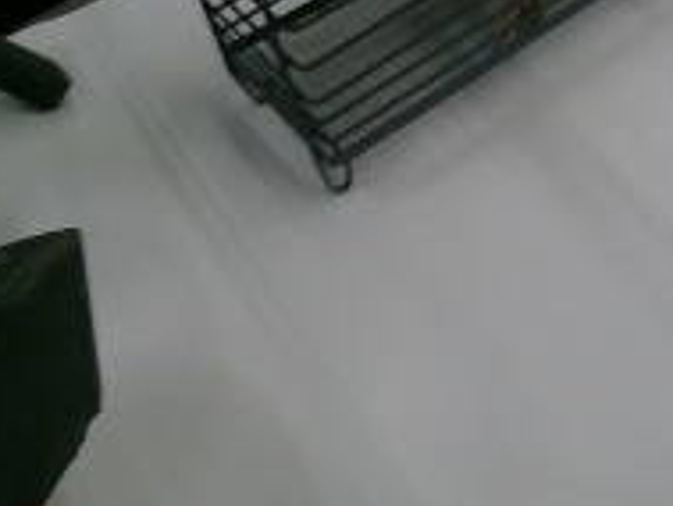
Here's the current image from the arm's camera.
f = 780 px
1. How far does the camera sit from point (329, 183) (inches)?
Looks like 11.9 in.
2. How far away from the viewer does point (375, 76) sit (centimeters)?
Somewhere near 33.3 cm.
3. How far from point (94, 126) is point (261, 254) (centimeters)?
About 11.0 cm, straight-line.
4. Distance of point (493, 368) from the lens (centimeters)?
Point (493, 368) sits about 25.6 cm away.
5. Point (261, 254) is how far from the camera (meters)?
Looks like 0.296 m.
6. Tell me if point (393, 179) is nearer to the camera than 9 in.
no
